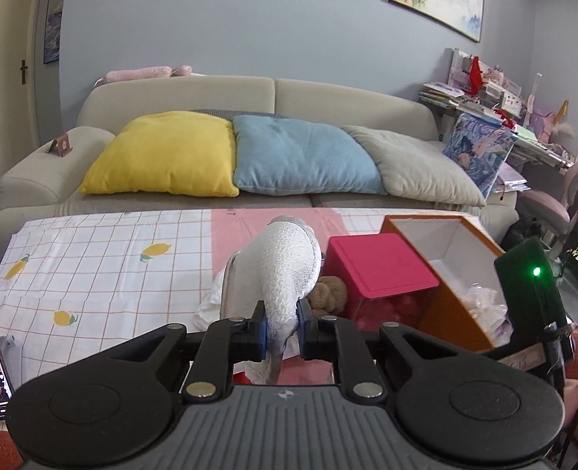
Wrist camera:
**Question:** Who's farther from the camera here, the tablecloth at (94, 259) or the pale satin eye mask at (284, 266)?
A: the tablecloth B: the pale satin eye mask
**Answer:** A

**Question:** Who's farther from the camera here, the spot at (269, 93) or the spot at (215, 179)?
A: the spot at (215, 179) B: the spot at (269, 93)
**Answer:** B

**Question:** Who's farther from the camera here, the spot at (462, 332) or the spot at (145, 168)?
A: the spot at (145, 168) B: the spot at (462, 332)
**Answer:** A

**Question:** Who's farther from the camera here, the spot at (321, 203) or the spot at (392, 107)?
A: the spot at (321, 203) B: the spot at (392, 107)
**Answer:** B

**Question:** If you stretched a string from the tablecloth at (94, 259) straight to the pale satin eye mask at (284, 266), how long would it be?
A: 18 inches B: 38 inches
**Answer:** A

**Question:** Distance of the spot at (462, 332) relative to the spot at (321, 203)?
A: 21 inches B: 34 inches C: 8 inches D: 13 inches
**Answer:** A

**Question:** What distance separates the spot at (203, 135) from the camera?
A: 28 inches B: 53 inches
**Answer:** A

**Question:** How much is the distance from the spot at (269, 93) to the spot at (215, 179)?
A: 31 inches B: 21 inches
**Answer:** A

